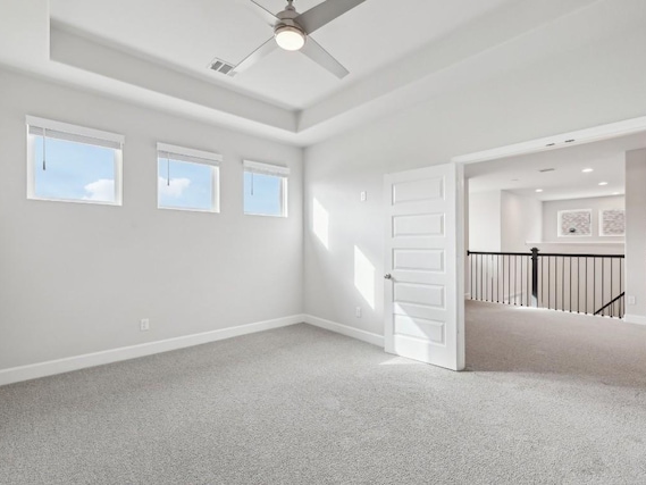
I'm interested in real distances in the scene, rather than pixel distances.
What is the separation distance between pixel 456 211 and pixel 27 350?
439cm

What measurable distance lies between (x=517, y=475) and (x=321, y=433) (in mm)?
1169

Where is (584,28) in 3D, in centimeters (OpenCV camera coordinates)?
(191, -156, 244)

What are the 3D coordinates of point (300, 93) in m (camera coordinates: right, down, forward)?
(-0.28, -1.82, 4.13)

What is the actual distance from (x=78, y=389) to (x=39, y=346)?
70cm

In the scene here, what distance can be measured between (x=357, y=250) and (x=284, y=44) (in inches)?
111

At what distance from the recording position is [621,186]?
864 cm

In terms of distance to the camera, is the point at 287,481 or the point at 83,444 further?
the point at 83,444

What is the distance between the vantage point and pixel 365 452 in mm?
2078

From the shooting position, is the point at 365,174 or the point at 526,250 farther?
the point at 526,250

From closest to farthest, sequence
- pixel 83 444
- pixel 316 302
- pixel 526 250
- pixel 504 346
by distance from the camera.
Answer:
pixel 83 444
pixel 504 346
pixel 316 302
pixel 526 250

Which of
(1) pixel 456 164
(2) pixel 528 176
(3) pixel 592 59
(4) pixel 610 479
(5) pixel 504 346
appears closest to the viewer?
(4) pixel 610 479

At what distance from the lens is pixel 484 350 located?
3.99 metres

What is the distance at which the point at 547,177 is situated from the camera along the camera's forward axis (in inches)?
292

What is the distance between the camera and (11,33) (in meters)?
2.60

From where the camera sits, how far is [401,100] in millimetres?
3719

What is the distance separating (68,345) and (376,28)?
423cm

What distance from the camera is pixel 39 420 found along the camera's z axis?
248 centimetres

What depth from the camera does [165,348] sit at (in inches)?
159

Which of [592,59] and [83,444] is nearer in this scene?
[83,444]

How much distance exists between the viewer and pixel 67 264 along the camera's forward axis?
135 inches

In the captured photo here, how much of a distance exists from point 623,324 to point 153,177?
6927mm

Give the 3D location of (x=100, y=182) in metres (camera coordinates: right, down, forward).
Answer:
(-2.43, -0.66, 3.70)
